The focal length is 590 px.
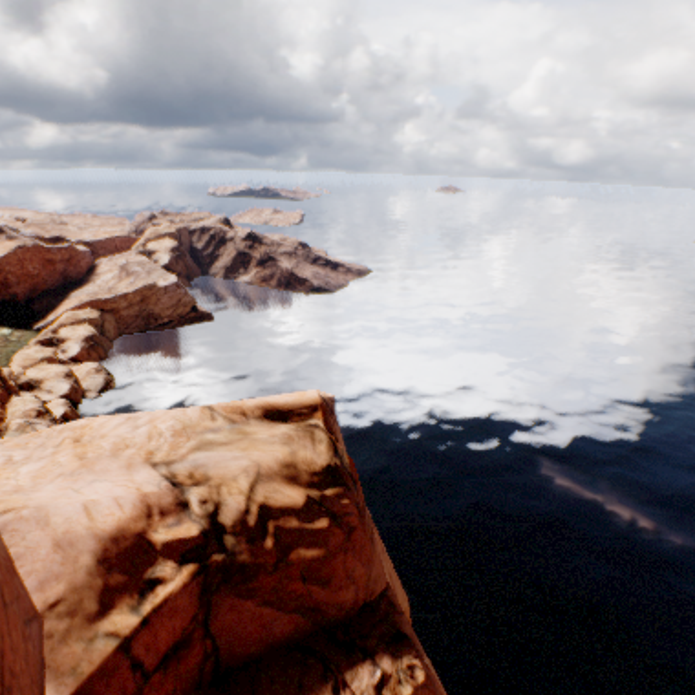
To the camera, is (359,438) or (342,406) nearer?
(359,438)

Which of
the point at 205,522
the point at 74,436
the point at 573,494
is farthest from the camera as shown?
the point at 573,494

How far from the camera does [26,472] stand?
14923 mm

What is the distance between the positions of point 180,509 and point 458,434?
51.7 m

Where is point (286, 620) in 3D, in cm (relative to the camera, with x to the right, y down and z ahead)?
(-167, 752, 1522)

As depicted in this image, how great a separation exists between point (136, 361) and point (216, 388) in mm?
14452

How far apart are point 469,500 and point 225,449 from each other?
38.0 m

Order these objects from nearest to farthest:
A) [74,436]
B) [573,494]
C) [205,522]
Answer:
[205,522] < [74,436] < [573,494]

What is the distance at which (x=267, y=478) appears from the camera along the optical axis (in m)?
17.1

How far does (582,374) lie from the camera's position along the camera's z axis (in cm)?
8391

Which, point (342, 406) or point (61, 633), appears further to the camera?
point (342, 406)

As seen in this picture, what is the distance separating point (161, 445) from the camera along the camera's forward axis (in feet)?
56.4

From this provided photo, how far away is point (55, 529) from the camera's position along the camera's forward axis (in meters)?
12.2

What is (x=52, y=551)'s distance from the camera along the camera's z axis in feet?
38.6

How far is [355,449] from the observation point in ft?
191

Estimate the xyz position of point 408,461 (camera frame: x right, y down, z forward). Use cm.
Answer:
(566, 1128, 5690)

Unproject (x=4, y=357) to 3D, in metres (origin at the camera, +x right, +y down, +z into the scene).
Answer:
(-42.52, 1.26, 67.55)

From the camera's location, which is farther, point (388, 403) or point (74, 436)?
point (388, 403)

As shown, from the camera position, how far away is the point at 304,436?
763 inches

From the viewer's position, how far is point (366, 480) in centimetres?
5292

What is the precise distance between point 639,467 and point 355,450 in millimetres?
27091

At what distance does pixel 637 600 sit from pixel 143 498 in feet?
130

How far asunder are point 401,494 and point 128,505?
39.9m
